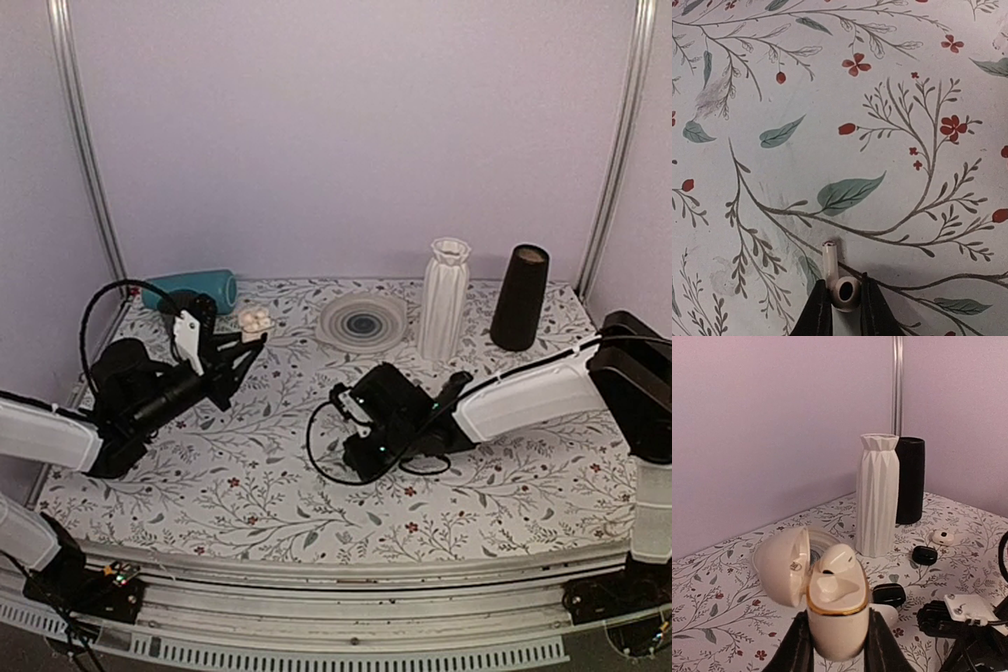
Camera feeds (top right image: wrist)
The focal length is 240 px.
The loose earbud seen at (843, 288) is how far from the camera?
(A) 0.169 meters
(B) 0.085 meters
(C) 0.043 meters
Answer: B
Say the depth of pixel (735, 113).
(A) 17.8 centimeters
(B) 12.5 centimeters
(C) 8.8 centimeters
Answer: B
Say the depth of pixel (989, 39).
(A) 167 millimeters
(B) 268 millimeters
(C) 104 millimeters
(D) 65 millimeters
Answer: C
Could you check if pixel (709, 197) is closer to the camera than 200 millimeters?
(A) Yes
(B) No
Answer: A
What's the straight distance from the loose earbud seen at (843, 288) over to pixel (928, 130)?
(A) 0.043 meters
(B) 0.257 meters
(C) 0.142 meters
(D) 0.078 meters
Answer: D
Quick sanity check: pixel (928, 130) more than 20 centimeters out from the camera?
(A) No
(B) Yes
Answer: A
